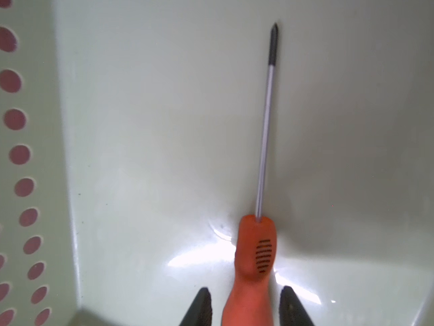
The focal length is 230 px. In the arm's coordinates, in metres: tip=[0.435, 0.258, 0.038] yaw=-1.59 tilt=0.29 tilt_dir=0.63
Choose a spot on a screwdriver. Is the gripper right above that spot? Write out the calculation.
Screwdriver: pixel (251, 253)
Where the gripper would land: (252, 298)
Gap right in the image ≈ -0.001 m
Gap up in the image ≈ 0.017 m
Image right, in the arm's axes = (cos(yaw), sin(yaw)) = (cos(-1.59), sin(-1.59)) = (-0.019, -1.000)
Image up, in the arm's axes = (-sin(yaw), cos(yaw)) = (1.000, -0.019)
Move = gap right * image right + gap up * image up = -0.001 * (-0.019, -1.000) + 0.017 * (1.000, -0.019) = (0.017, 0.001) m
New position = tip + move = (0.435, 0.258) + (0.017, 0.001) = (0.452, 0.259) m
Length of the move = sqrt(0.017^2 + 0.001^2) = 0.017 m
Lined up (within 0.02 m)? 0.017 < 0.02, so yes
